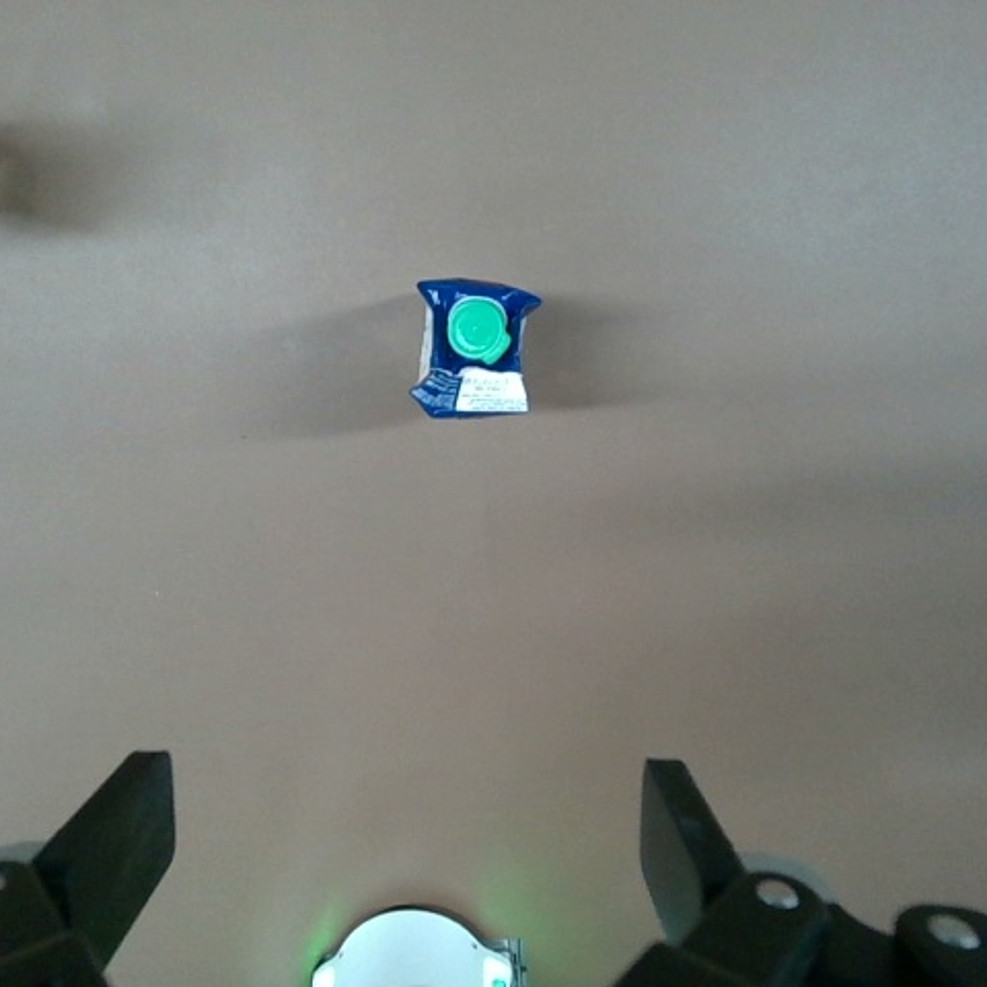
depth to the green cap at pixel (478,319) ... 16.5 in
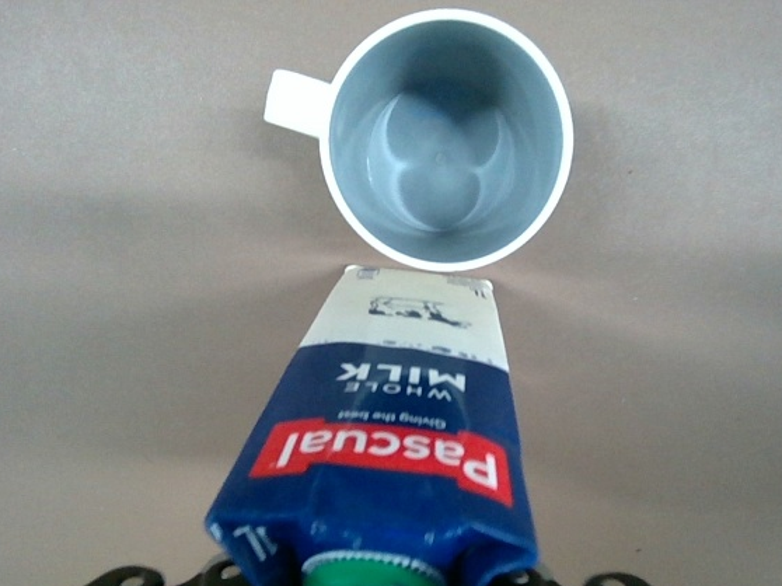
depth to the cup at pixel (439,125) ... 10.2 in
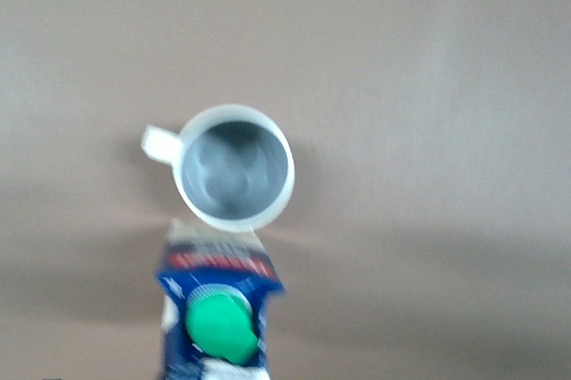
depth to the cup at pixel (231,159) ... 15.4 in
